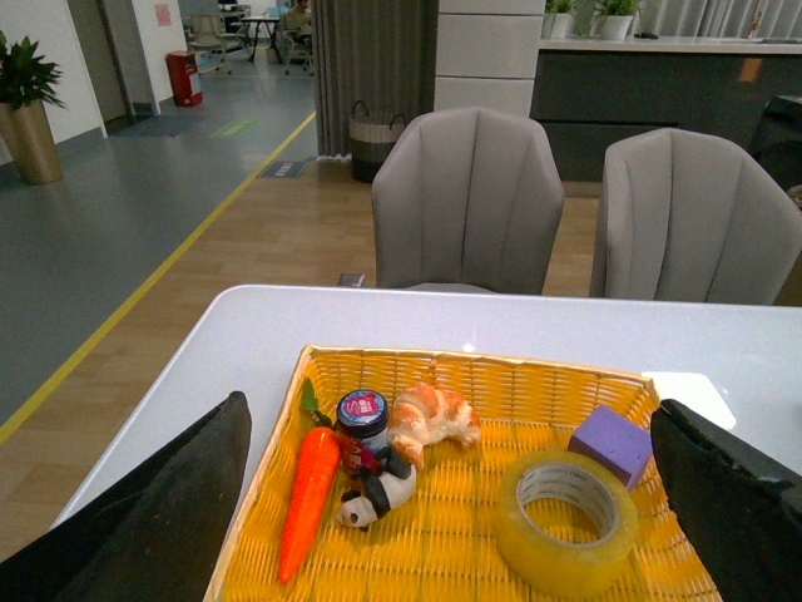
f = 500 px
(1) My fingers vs the tape at x=564, y=570: how far apart, left to right?
Solution: 11.3 cm to the right
(2) From the wrist cam's point of view, where is the purple cube at x=605, y=438 relative to the gripper's aim, horizontally and vertically?
Solution: 17.8 cm to the right, 25.9 cm down
(3) How much farther forward along the gripper's axis is the croissant at x=427, y=414 than the fingertips?
Solution: Around 29.5 cm
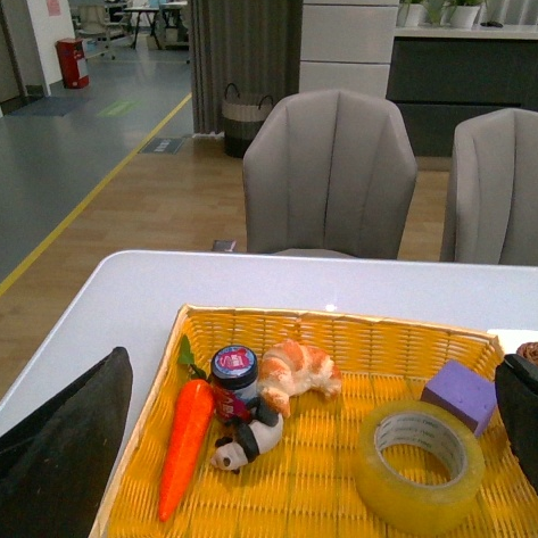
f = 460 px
(4) My fingers vs the tape at x=416, y=508: how far apart, left to right?
Solution: 11.3 cm to the right
(5) From the wrist cam's point of view, where is the purple cube at x=458, y=390 relative to the gripper's aim, horizontally and vertically?
Solution: 18.2 cm to the right, 25.9 cm down
(6) How much farther forward along the gripper's axis is the purple cube at x=458, y=390 than the fingertips?
Solution: Around 25.2 cm
